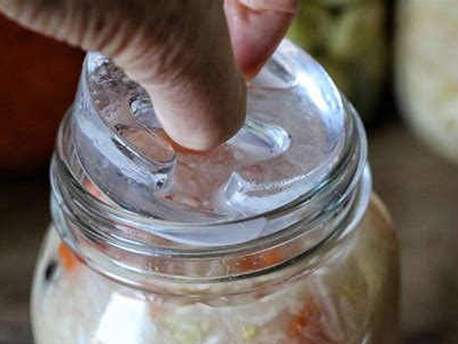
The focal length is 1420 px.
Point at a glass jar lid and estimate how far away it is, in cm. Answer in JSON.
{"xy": [226, 171], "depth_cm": 35.4}
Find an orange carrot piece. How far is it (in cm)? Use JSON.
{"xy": [260, 260], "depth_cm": 35.1}
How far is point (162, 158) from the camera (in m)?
0.349
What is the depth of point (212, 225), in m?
0.341
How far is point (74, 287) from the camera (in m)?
0.382
